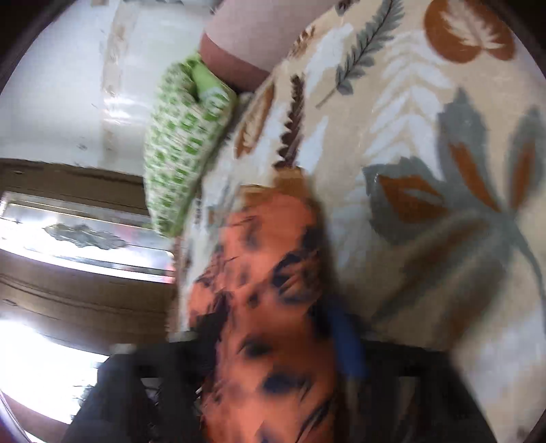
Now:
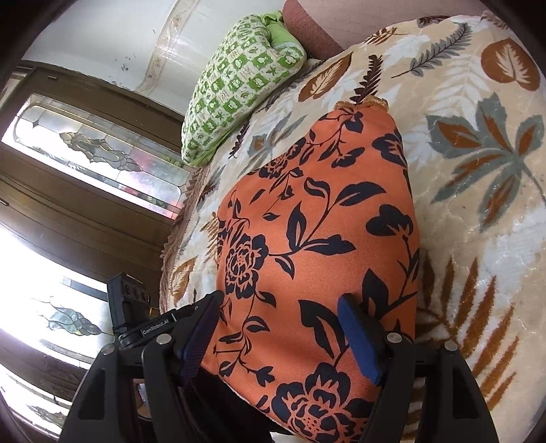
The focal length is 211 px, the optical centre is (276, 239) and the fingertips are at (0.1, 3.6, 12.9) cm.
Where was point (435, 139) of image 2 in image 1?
[377, 212]
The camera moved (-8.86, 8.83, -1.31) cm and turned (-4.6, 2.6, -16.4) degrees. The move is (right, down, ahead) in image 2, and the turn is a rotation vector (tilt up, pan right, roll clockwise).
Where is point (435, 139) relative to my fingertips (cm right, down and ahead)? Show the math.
Same point in image 1: (377, 212)
Lens distortion: too large to triangulate
Estimated depth ≈ 14.1 cm
Right of the camera ≈ 15.2 cm
Down from the camera ≈ -9.7 cm
From the fingertips = (right, down, depth) - fingertips = (15.2, -9.7, 14.1) - (0.1, 3.6, 12.9) = (15.1, -13.3, 1.2) cm
Between the fingers? no
